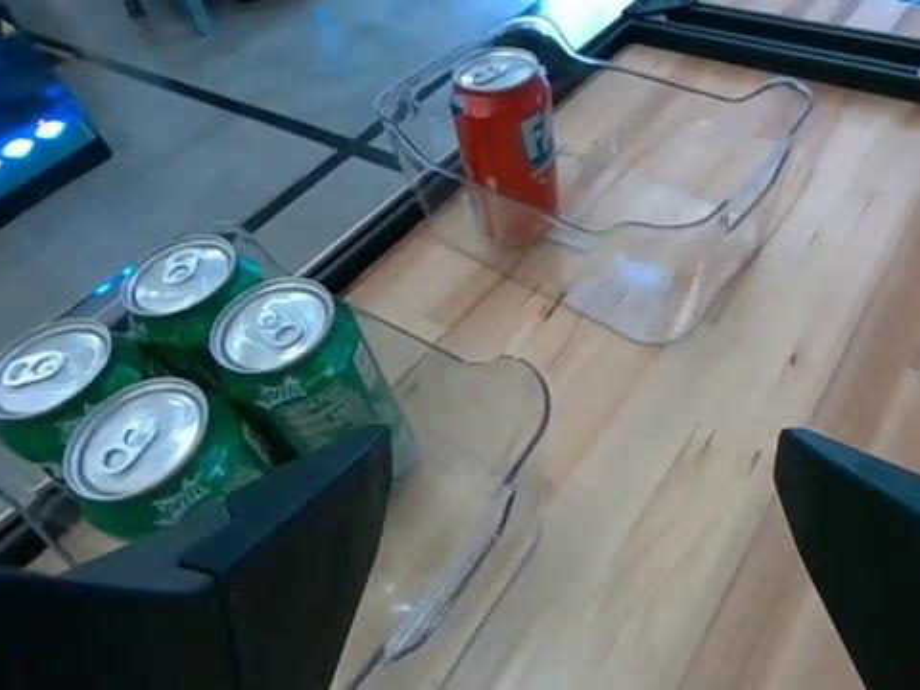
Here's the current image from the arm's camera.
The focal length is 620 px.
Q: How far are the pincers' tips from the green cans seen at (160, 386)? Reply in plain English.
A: Approximately 21.3 centimeters.
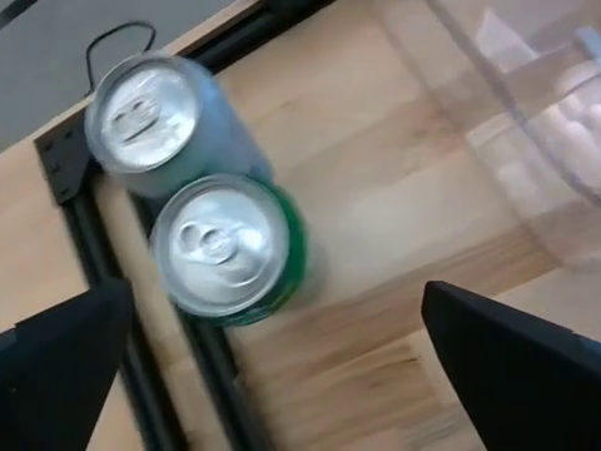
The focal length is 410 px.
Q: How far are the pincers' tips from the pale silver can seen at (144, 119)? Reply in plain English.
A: Approximately 11.0 centimeters.
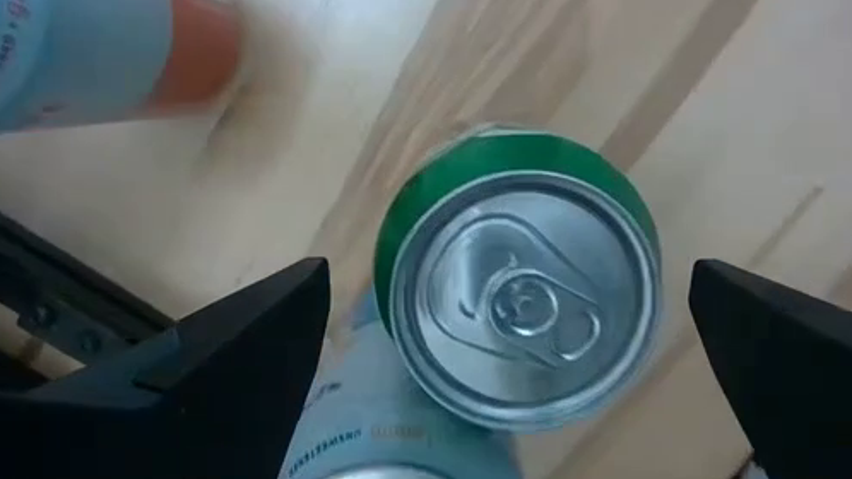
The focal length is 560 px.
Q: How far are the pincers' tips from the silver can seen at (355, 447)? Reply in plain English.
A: Approximately 5.0 centimeters.
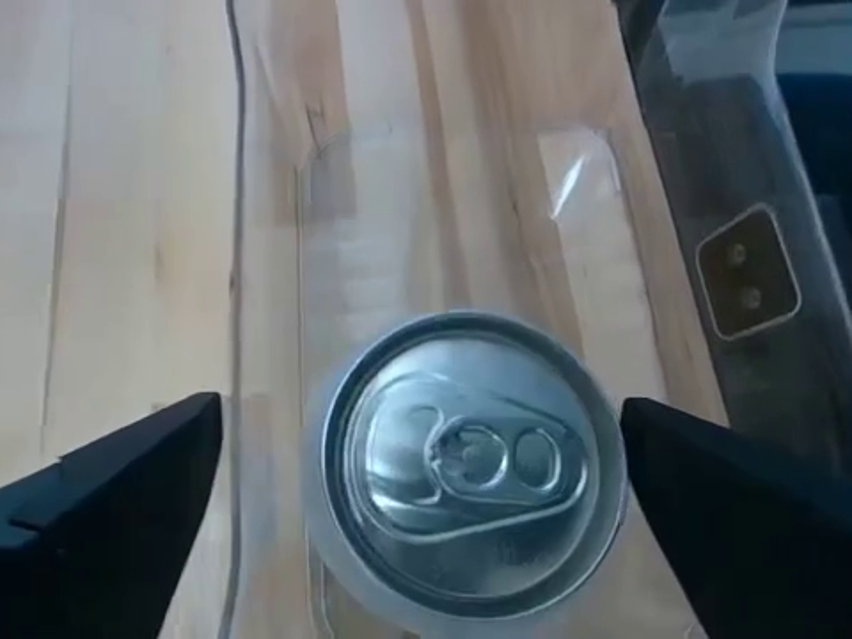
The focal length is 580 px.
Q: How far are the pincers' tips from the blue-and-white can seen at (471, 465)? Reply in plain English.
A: Approximately 1.2 centimeters.
